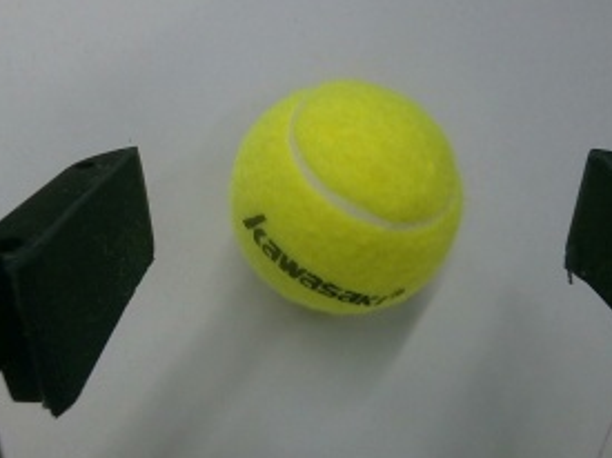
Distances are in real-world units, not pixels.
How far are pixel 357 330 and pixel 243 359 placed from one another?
3.7 cm

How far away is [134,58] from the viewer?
195 mm

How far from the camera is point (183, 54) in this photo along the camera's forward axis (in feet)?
0.655

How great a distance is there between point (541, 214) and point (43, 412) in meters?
0.183

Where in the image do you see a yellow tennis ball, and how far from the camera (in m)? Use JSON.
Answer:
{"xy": [348, 194], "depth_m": 0.110}

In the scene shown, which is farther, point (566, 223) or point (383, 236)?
point (566, 223)

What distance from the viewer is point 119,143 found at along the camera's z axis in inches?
6.99

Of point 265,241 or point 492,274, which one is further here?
point 492,274

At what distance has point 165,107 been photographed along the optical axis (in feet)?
0.613

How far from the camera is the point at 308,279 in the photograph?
120mm

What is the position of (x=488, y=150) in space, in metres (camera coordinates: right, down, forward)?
(0.077, -0.033, 0.198)

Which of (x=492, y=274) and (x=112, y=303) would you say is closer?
(x=112, y=303)

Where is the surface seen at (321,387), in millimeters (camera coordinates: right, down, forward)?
(5, 49, 149)

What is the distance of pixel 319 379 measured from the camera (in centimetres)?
15.0

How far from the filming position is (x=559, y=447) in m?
0.150

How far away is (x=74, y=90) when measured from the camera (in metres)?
0.185

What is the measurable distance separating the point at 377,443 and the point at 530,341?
0.065 m

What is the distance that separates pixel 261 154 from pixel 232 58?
0.326 ft
